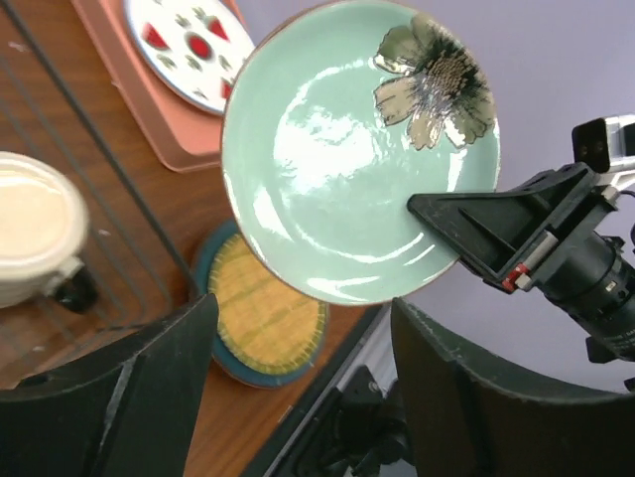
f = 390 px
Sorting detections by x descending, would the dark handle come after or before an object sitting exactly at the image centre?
after

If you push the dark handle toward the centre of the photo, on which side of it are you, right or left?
left

